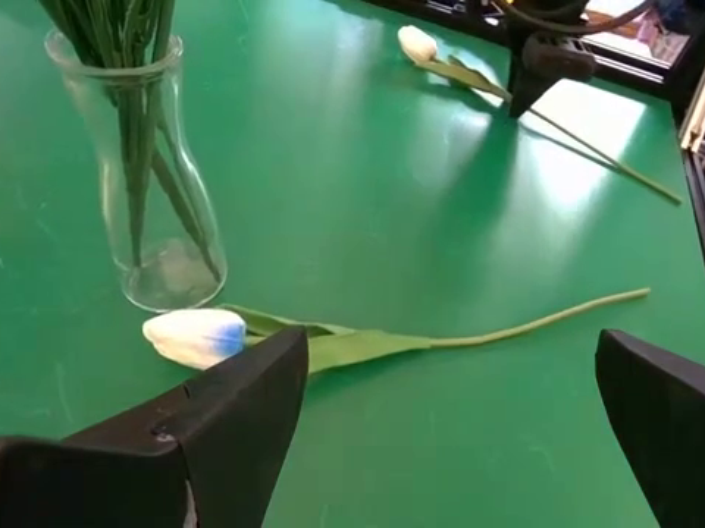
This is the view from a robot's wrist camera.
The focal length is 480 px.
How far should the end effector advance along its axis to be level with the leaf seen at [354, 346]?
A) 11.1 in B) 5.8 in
B) 5.8 in

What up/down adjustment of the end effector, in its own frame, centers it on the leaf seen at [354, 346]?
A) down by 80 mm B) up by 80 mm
A) down by 80 mm

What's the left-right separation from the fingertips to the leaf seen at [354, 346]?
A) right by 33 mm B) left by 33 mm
B) left by 33 mm

